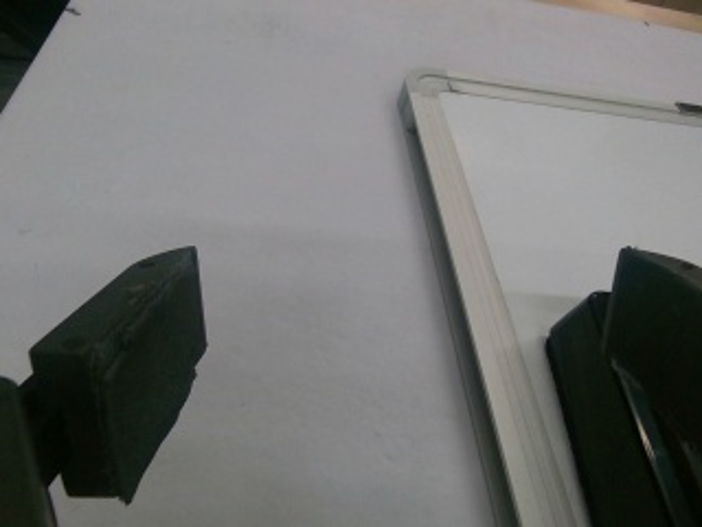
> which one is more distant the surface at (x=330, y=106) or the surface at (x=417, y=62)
The surface at (x=417, y=62) is the more distant one.
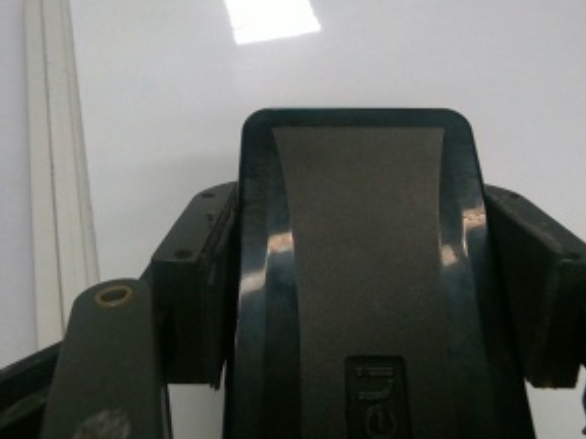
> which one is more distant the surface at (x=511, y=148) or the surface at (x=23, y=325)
The surface at (x=511, y=148) is the more distant one.
